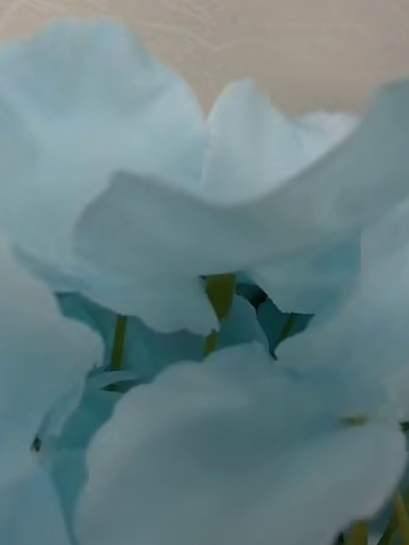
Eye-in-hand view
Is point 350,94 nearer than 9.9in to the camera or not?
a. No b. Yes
b.
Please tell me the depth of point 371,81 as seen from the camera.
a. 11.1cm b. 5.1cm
a.
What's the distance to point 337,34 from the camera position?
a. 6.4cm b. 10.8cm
b.
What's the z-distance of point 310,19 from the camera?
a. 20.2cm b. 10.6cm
b.
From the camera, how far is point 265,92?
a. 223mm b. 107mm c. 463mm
b.
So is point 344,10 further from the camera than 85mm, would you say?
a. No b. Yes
b.
